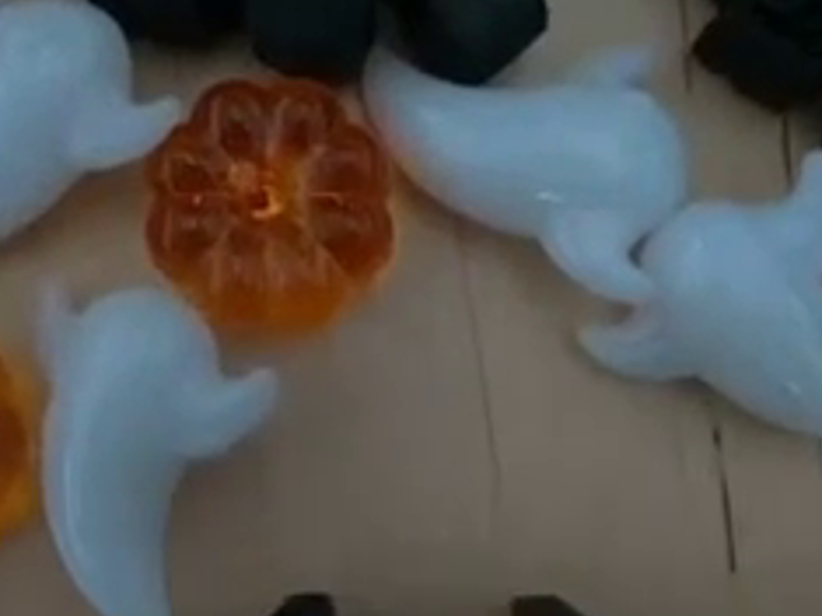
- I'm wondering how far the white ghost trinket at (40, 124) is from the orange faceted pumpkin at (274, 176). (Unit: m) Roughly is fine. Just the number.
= 0.02
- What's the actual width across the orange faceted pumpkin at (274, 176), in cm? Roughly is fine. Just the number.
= 2
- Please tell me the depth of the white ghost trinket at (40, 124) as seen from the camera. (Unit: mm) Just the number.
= 100
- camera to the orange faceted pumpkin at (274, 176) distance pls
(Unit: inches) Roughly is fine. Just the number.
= 4
